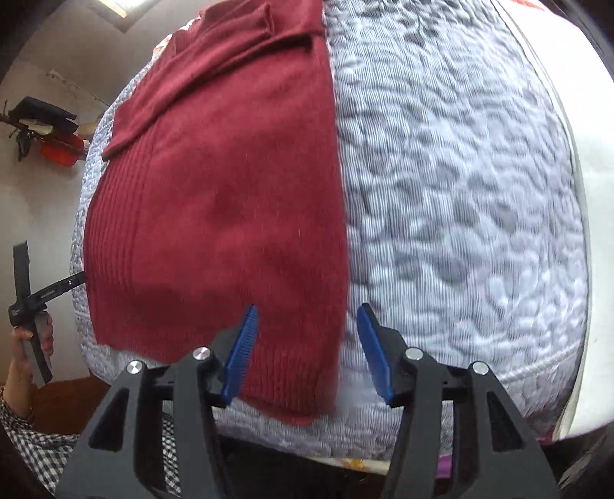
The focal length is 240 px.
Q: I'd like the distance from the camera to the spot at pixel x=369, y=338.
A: 0.099 m.
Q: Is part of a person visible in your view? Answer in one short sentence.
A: Yes, a person's hand is visible at the left edge.
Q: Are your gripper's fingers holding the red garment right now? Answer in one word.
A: No
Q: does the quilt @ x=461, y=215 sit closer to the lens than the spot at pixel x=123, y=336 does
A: Yes.
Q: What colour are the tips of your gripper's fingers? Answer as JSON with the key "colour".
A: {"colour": "blue"}
